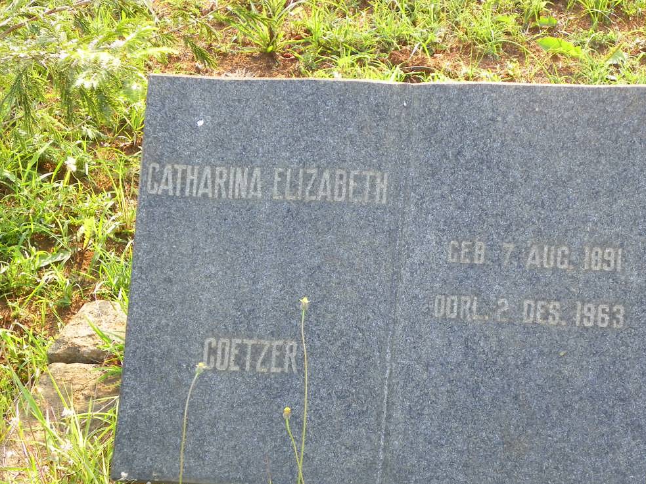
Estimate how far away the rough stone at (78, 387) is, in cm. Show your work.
Opposite edges: (36, 394), (119, 378)
True size ≈ 10.5 cm
Apparent size = √((119 − 36)² + (394 − 378)²) = 85 px
Focal length ≈ 1820 px
Depth = focal length × true size ÷ apparent size = 1820 × 10.5 ÷ 85 = 224.8 cm
